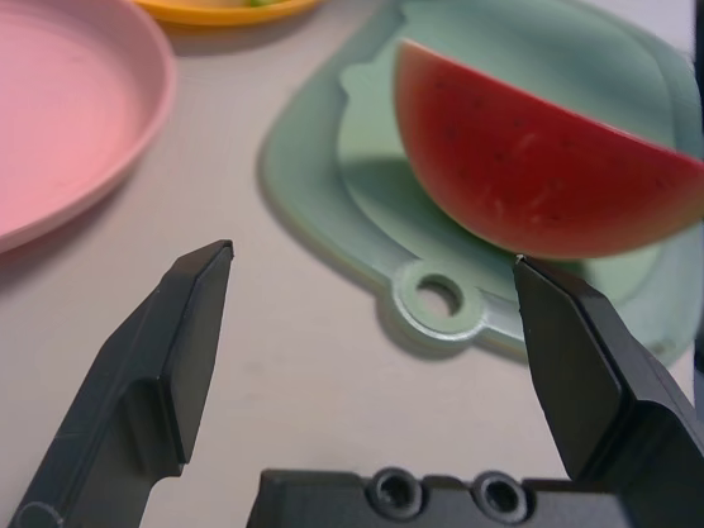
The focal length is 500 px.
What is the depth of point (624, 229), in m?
0.18
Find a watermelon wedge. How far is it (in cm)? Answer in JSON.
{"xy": [547, 181], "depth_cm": 17.9}
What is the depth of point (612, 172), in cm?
16.9
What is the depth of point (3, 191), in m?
0.19
